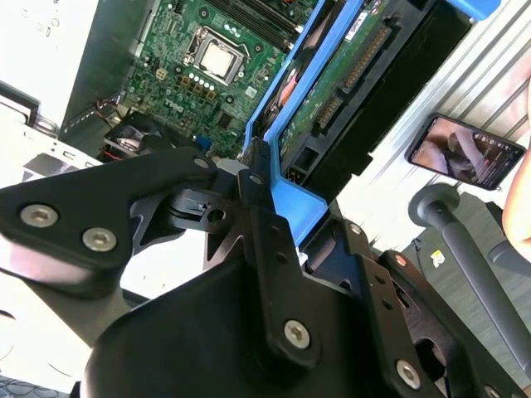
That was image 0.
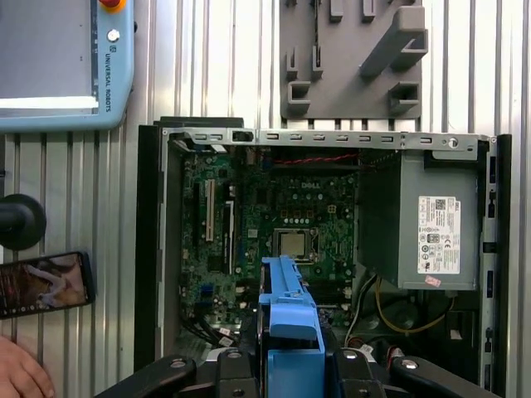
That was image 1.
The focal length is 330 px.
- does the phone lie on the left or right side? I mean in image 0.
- right
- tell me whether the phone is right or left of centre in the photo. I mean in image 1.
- left
